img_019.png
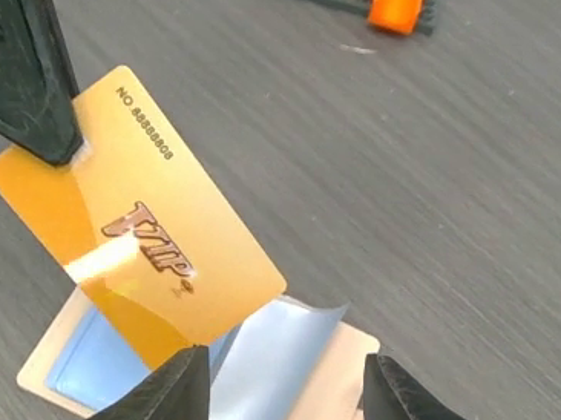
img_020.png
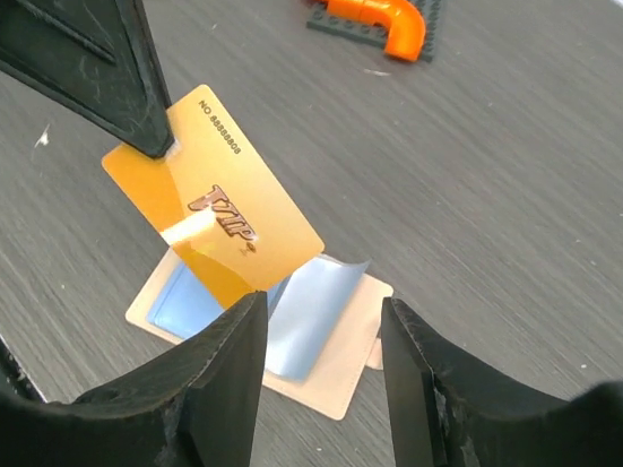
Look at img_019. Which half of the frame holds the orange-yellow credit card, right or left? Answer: left
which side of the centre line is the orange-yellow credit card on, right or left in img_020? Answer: left
